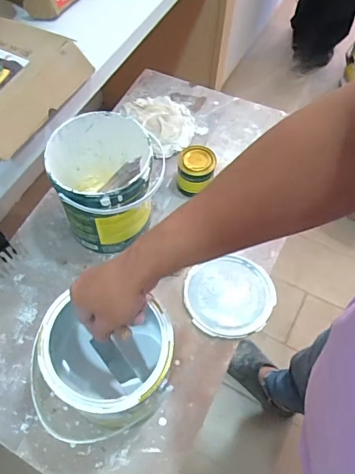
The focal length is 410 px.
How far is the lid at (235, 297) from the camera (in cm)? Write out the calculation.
Edge pixels: (182, 297), (276, 297)
Real size ≈ 16.7 cm
Size in pixels = 276 - 182 = 94 px
Distance from the camera = focal length × real size / size in pixels = 410 × 16.7 / 94 = 72.8 cm
